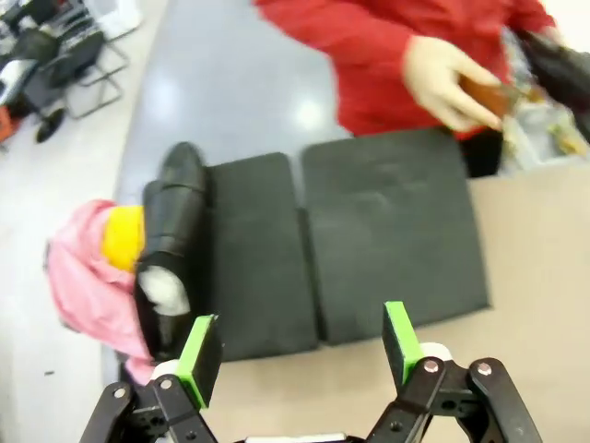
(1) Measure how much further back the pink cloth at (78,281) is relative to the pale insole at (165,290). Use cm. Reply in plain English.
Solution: About 35.5 cm.
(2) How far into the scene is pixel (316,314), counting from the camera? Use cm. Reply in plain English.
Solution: Close to 39.1 cm.
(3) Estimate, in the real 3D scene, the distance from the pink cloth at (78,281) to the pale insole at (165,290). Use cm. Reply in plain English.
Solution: I'd say 53.5 cm.
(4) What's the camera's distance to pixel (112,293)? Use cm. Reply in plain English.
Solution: Pixel (112,293) sits about 71.8 cm away.
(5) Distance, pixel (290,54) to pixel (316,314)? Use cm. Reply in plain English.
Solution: 206.6 cm or so.
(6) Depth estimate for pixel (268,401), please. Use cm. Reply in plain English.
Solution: Roughly 41.4 cm from the viewpoint.
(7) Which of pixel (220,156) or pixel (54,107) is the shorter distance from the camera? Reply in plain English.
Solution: Going with pixel (220,156).
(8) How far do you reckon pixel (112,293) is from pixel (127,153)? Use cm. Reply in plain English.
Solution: Close to 145.3 cm.
